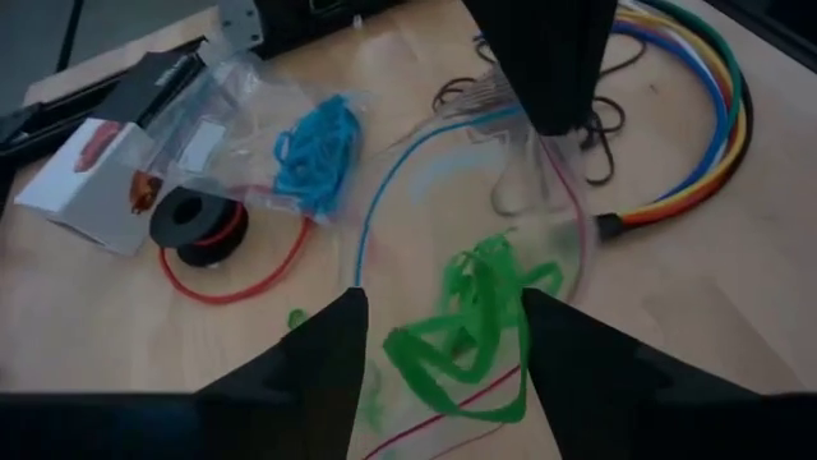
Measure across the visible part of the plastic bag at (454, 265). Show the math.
Actual size ≈ 16.7 cm
Opposite edges: (343, 270), (586, 261)
Size in the image = sqrt((586 - 343)^2 + (270 - 261)^2) = 243 px
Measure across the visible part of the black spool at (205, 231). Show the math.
Actual size ≈ 7.1 cm
Opposite edges: (152, 218), (241, 240)
Size in the image = sqrt((241 - 152)^2 + (240 - 218)^2) = 92 px
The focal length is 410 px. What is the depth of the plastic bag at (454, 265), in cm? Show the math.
Distance = focal length * actual size / size in the image = 410 * 16.7 / 243 = 28.2 cm
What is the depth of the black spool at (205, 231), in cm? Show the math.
Distance = focal length * actual size / size in the image = 410 * 7.1 / 92 = 31.6 cm
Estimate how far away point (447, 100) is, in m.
0.370
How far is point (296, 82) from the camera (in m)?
0.439
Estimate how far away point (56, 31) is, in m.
2.443
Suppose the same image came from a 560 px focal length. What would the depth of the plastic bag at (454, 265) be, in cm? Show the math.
Distance = focal length * actual size / size in the image = 560 * 16.7 / 243 = 38.5 cm
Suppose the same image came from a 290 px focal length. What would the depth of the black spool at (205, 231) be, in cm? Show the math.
Distance = focal length * actual size / size in the image = 290 * 7.1 / 92 = 22.4 cm
